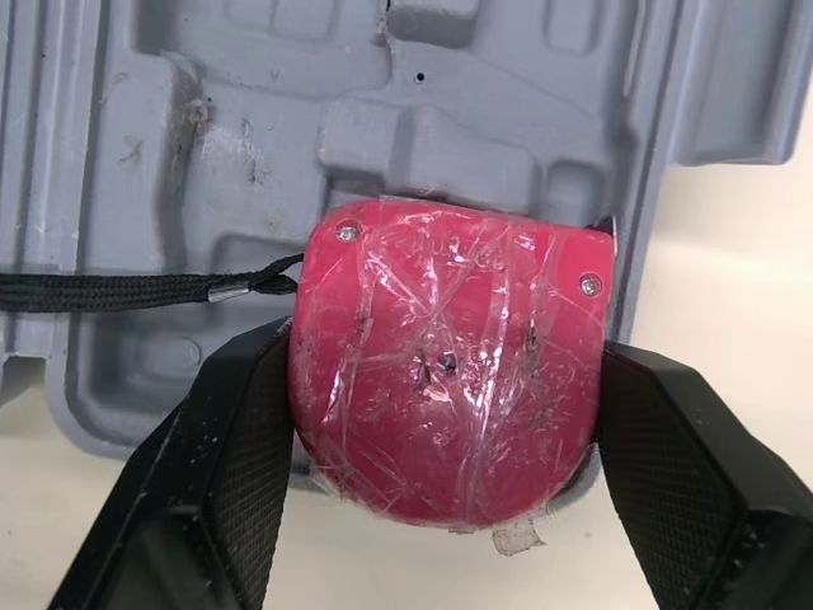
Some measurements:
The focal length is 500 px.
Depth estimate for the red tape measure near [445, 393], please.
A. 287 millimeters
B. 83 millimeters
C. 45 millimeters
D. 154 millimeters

B

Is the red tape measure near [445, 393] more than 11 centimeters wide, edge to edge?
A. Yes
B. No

B

